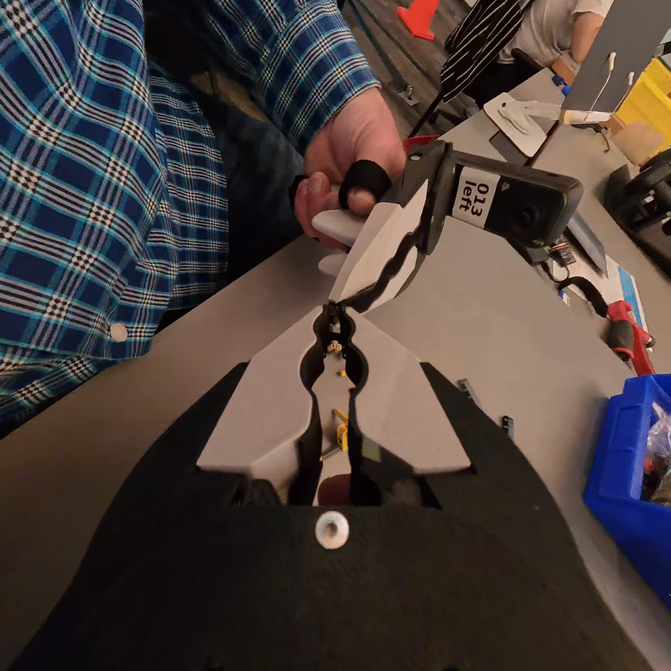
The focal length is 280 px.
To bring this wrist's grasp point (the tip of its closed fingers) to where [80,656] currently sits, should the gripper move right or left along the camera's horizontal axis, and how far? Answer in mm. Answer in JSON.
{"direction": "left", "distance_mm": 34}

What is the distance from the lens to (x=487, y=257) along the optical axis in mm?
411

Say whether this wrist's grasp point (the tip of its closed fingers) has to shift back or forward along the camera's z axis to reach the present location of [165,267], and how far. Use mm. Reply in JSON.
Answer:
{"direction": "forward", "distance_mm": 25}

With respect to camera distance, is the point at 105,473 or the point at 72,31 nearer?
the point at 72,31

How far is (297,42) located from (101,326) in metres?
0.230

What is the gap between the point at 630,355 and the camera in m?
0.458

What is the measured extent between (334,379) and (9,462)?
0.197m

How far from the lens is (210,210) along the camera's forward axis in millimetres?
257

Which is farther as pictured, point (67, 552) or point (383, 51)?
point (383, 51)

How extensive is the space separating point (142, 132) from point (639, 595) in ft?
1.878

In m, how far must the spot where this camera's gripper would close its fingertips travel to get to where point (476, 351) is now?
0.244

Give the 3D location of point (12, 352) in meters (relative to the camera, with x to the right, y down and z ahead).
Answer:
(-0.117, 0.006, 0.102)

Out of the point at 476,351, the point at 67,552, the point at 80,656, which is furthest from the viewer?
the point at 476,351

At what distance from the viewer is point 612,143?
3.359 feet

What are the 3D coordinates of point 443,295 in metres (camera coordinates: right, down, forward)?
(0.131, -0.049, 0.342)

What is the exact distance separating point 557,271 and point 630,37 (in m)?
0.471

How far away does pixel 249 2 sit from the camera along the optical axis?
194 mm

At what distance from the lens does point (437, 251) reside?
1.208 ft

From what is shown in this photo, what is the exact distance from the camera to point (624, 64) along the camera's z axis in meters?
0.582

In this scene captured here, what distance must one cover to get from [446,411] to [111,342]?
165mm

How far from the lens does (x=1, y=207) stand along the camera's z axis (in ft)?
0.305

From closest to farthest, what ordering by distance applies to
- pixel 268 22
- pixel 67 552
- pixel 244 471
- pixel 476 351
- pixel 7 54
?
pixel 244 471
pixel 7 54
pixel 67 552
pixel 268 22
pixel 476 351

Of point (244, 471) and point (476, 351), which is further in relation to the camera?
point (476, 351)

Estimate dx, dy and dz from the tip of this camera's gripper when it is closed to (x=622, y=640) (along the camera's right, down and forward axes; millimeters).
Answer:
(42, 60, -111)

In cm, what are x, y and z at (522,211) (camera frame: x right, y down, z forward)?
(13.0, -8.6, 19.5)

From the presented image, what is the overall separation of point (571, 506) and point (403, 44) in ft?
10.744

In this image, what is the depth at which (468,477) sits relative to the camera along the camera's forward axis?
0.062 meters
